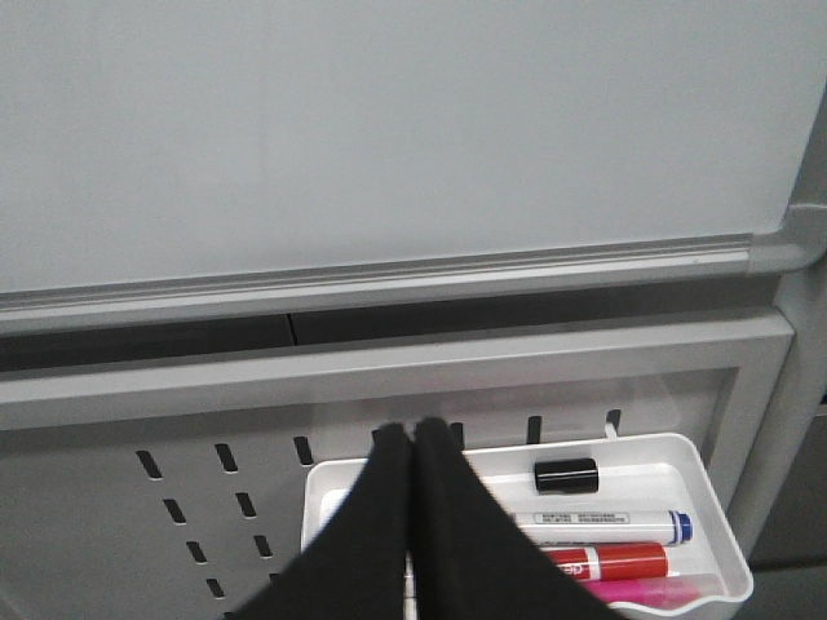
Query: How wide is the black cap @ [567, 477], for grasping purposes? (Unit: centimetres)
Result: ~2.0 centimetres
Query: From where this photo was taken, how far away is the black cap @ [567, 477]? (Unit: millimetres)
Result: ~362 millimetres
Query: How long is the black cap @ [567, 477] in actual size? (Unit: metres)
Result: ~0.037 metres
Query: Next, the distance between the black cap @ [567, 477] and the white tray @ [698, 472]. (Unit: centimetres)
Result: ~7.4 centimetres
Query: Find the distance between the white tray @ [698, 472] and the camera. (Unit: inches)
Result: ~14.3 inches
